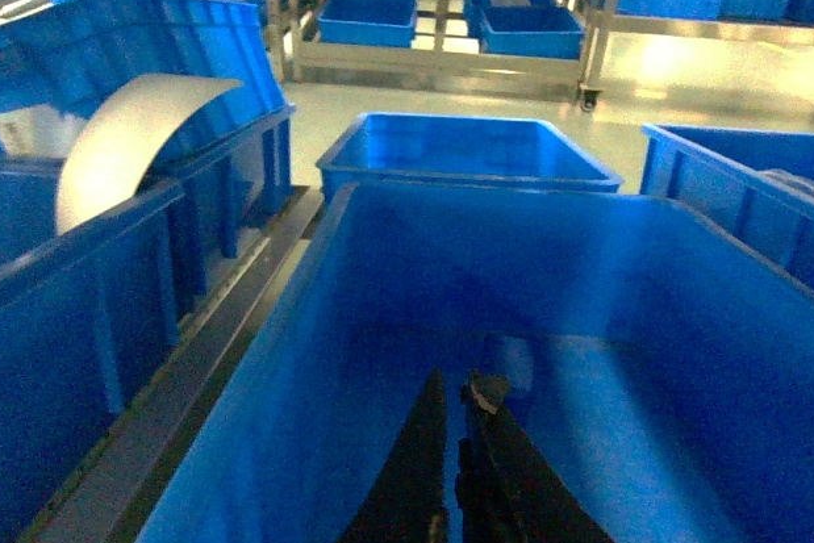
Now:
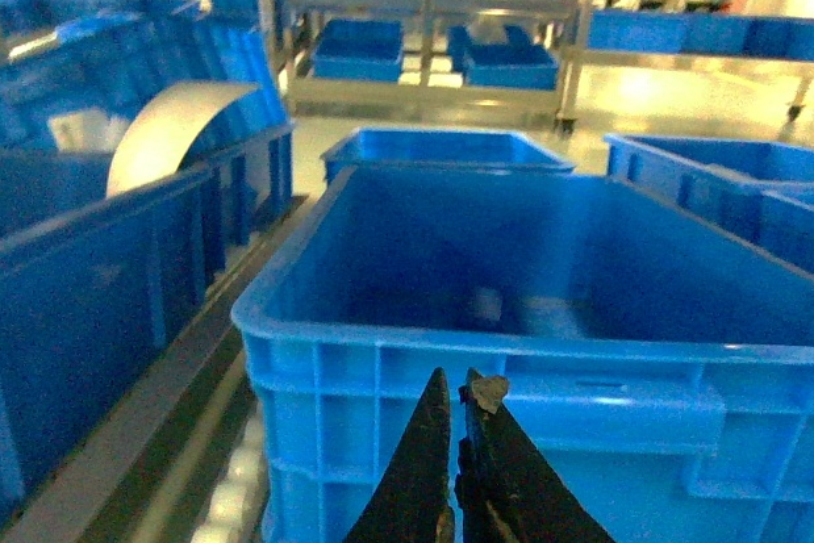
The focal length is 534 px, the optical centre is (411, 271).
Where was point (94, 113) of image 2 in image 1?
[43, 110]
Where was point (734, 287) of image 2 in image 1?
out of view
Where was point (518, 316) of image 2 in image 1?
[551, 368]
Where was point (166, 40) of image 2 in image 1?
[126, 21]
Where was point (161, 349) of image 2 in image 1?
[117, 412]
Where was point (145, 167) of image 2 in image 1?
[97, 188]
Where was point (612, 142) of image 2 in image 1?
[651, 134]
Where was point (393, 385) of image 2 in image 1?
out of view
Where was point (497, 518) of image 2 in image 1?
on the gripper
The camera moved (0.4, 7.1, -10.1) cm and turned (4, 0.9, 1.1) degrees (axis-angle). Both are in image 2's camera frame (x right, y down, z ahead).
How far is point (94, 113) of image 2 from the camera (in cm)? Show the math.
Same point in image 1: (43, 110)
Lens distortion: small
With the camera's turn undone = (43, 110) rotated by (-4, -0.9, -1.1) degrees = (35, 155)
Disparity in x = 35 - 94 = -59 px
Pixels from centre = 35 - 411 = -376 px
Depth = (focal length * move right - pixels from centre * move ahead) / disparity = (534 * 0.4 - (-376) * (-10.1)) / (-59) = (213.6 - 3797.6) / (-59) = -3584 / (-59) = 60.7 cm
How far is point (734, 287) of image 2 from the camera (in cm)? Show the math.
Same point in image 1: out of view, so can't triangulate
Depth by eye: about 37.8 cm
